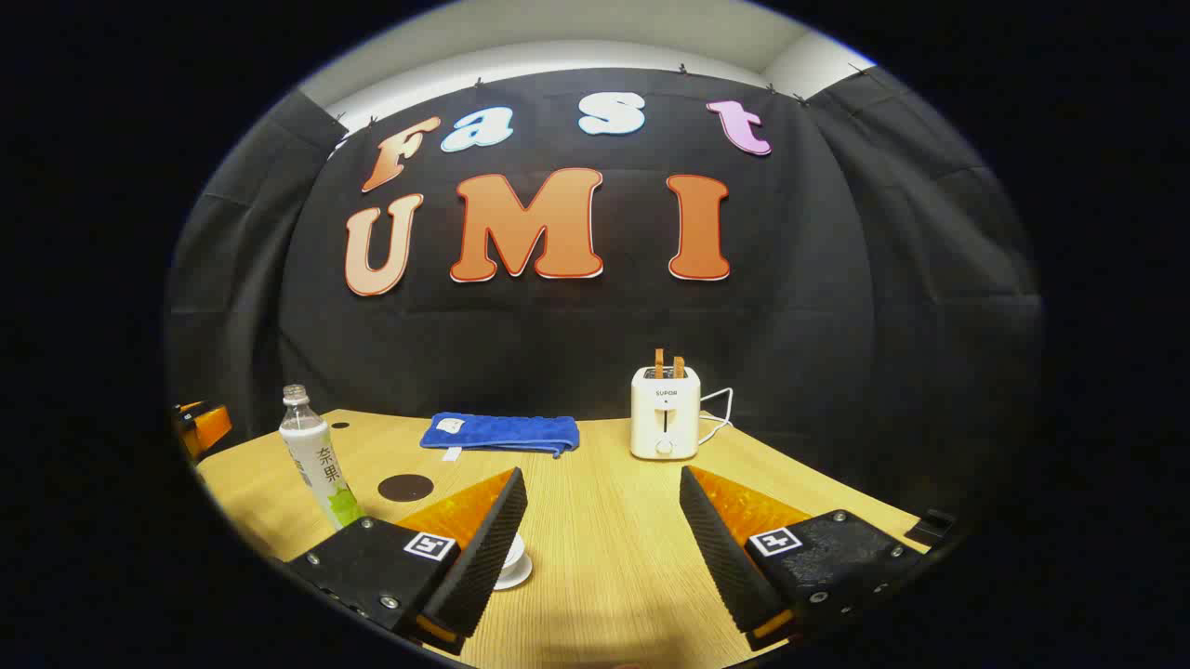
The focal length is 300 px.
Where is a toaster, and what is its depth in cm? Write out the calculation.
Location: (665, 413)
Opposite edges: (631, 404), (700, 405)
Size in pixels = sqrt((700 - 631)**2 + (405 - 404)**2) = 69 px
Real size ~ 12.4 cm
Depth = focal length * real size / size in pixels = 300 * 12.4 / 69 = 53.9 cm
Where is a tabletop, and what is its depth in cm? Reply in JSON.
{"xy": [595, 520], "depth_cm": 33.3}
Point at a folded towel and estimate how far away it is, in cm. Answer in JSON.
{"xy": [500, 433], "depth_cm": 60.7}
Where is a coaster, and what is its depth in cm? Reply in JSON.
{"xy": [405, 487], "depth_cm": 36.9}
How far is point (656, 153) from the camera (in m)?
0.651
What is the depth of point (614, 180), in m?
0.658
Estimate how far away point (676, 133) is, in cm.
64.1
